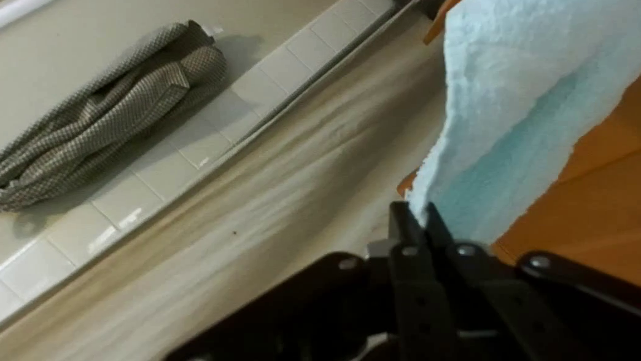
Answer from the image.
Depth-wise, which is further back, the spot at column 1, row 136 or the spot at column 517, row 232?
=> the spot at column 1, row 136
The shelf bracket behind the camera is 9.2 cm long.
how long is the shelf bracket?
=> The shelf bracket is 9.2 cm long.
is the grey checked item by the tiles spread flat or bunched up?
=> It's bunched up.
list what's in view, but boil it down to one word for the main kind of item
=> Cloths
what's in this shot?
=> A black gripper holds a pale blue cloth near an orange-brown surface, with a row of white tiles and a bunched grey checked cloth off to the left.
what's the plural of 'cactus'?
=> The plural is 'cacti', though 'cactuses' is also accepted.
Tell me how far into the scene the wall tiles at column 124, row 200 sits, measured from the camera. Answer in m.
=> 1.102 metres
